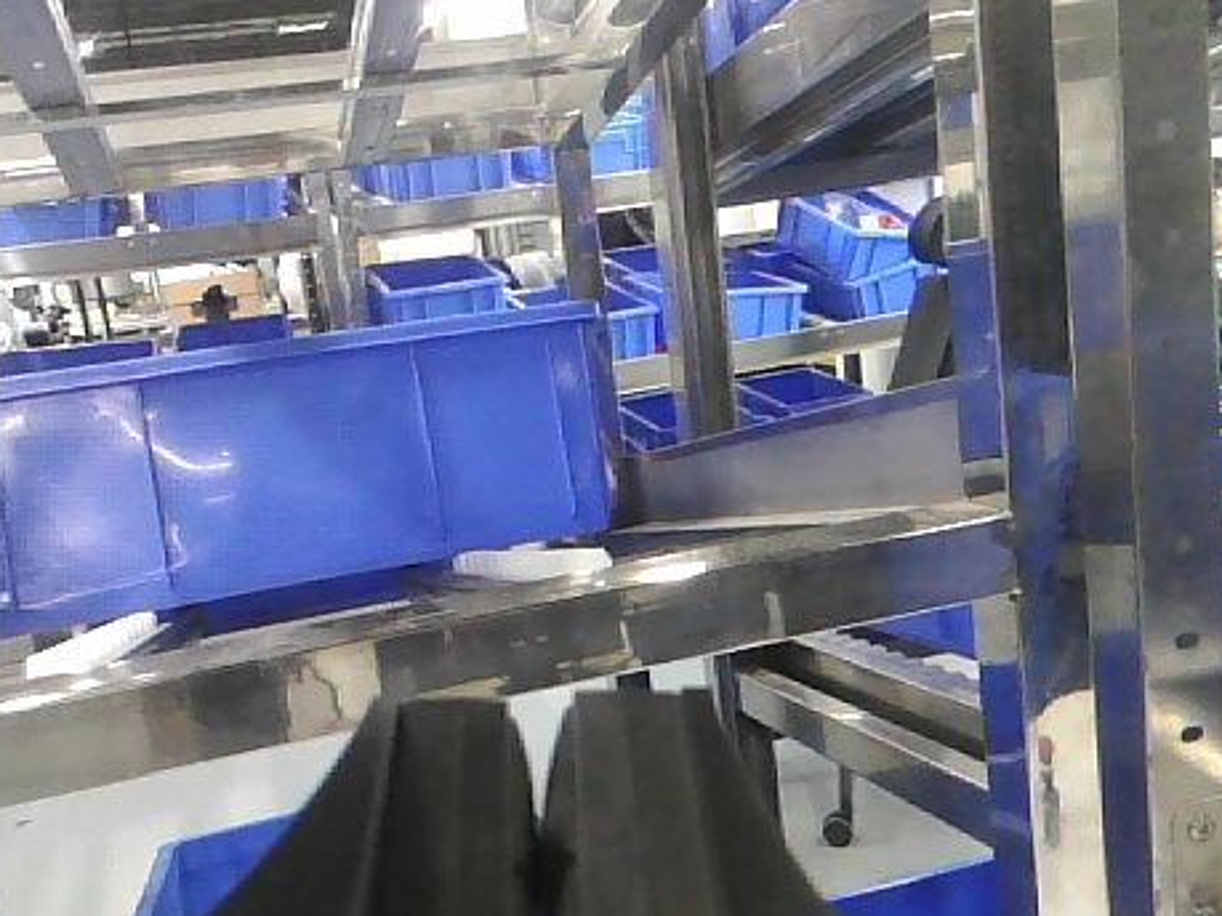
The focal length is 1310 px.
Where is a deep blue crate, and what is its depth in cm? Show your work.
Pixel: (110, 485)
Endpoints: (260, 344), (301, 580)
Size in the image = sqrt((301 - 260)**2 + (580 - 344)**2) = 240 px
Actual size ~ 16.5 cm
Distance = focal length * actual size / size in the image = 1310 * 16.5 / 240 = 90.1 cm
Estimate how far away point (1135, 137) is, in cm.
60.0
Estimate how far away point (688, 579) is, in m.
0.555
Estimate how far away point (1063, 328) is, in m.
0.580
